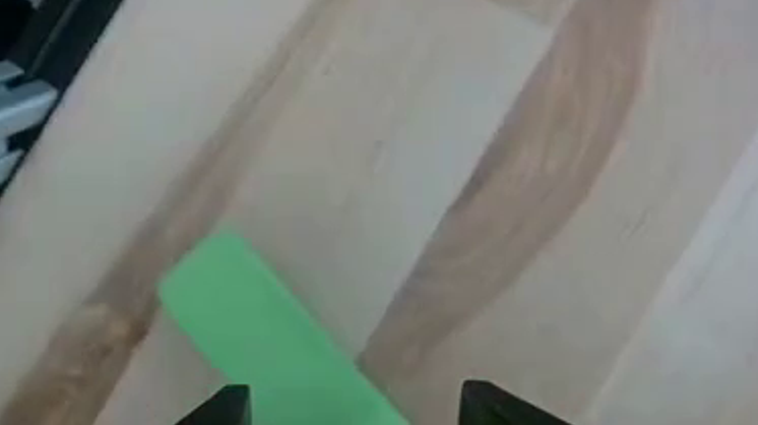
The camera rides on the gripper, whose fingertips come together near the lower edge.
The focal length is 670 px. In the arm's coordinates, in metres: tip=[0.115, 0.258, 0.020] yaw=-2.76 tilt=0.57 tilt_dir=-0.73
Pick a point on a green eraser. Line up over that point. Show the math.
Green eraser: pixel (320, 405)
Spot straight below the gripper: (388, 417)
Gap right in the image ~ -0.013 m
Gap up in the image ~ 0.002 m
Image right, in the arm's axes = (cos(yaw), sin(yaw)) = (cos(-2.76), sin(-2.76)) = (-0.928, -0.372)
Image up, in the arm's axes = (-sin(yaw), cos(yaw)) = (0.372, -0.928)
Move = gap right * image right + gap up * image up = -0.013 * (-0.928, -0.372) + 0.002 * (0.372, -0.928) = (0.013, 0.003) m
Target = tip + move = (0.115, 0.258) + (0.013, 0.003) = (0.128, 0.261) m
Length of the move = sqrt(0.013**2 + 0.003**2) = 0.013 m
Lined up to begin with (within 0.02 m)? 0.013 < 0.02, so yes
